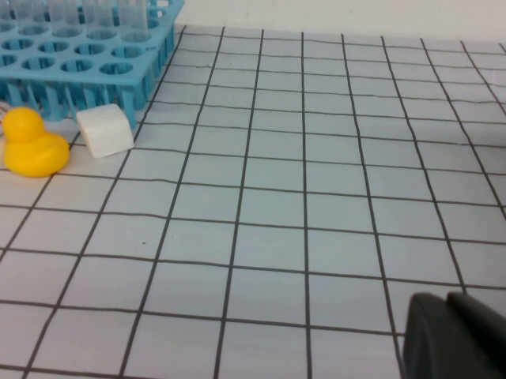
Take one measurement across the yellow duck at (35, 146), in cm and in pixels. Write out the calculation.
Real size ≈ 4.2 cm
Endpoints: (34, 110), (37, 177)
Apparent size = √((37 - 34)² + (177 - 110)²) = 67 px
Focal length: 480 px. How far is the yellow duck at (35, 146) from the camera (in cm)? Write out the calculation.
Depth = focal length · real size / apparent size = 480 · 4.2 / 67 = 30.1 cm
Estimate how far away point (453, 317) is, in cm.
9.7
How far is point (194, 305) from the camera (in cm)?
24.1
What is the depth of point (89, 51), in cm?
36.0
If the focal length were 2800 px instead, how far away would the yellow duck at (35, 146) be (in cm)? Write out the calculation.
Depth = focal length · real size / apparent size = 2800 · 4.2 / 67 = 175.5 cm
